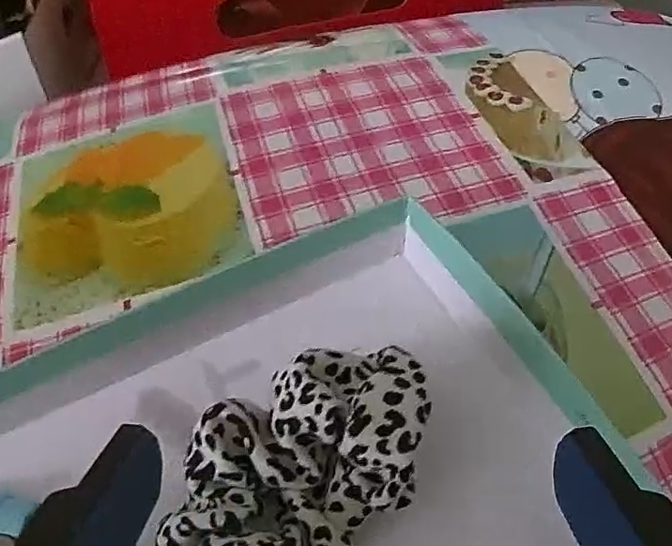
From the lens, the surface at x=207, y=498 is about 15.7cm away.
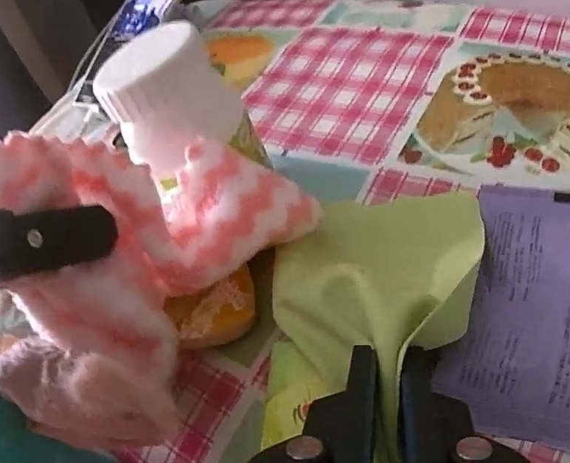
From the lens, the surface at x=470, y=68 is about 24.7cm away.
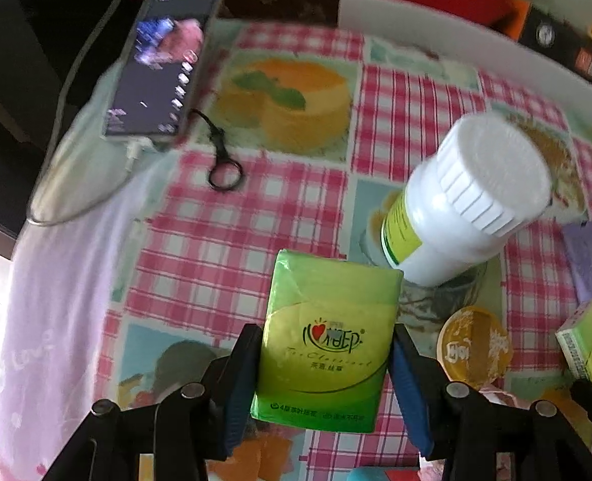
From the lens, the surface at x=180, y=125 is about 21.4cm away.
